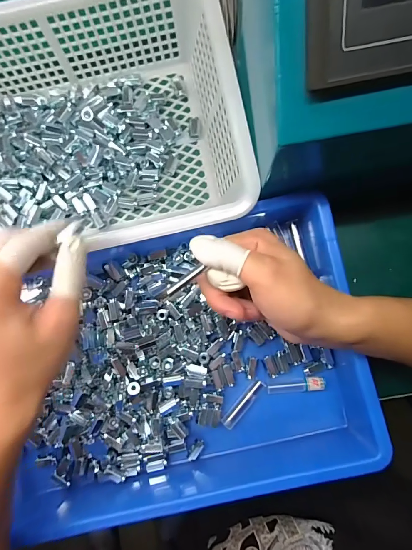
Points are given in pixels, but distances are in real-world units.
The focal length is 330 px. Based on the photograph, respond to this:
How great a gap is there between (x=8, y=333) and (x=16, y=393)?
0.044m

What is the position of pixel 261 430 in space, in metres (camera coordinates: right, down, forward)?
(0.058, 0.164, 0.352)

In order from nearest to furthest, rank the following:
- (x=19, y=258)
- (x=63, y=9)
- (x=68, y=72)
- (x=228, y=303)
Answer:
(x=19, y=258), (x=228, y=303), (x=63, y=9), (x=68, y=72)

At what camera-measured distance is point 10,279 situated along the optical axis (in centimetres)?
20.3

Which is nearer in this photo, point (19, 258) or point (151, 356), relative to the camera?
point (19, 258)

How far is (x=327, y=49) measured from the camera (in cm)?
16.9

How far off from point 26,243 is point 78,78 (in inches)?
9.69

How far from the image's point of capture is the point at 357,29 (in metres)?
0.164

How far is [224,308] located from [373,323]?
4.04 inches

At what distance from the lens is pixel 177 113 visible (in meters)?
0.370

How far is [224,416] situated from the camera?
0.336m

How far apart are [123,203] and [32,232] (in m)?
0.155

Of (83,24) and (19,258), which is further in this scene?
(83,24)

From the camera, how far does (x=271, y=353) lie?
0.342m

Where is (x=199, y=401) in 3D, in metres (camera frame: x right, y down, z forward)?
(-0.007, 0.129, 0.338)

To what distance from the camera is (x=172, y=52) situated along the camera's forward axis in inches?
14.12

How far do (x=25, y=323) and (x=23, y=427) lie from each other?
7.4 cm

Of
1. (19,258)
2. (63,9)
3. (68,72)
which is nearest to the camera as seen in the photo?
(19,258)

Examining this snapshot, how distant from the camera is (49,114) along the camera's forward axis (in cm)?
36.1

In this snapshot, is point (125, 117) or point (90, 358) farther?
point (125, 117)

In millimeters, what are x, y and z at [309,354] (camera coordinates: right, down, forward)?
(105, 80, 338)

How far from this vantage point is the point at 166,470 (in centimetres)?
33.1

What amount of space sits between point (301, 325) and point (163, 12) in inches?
12.63
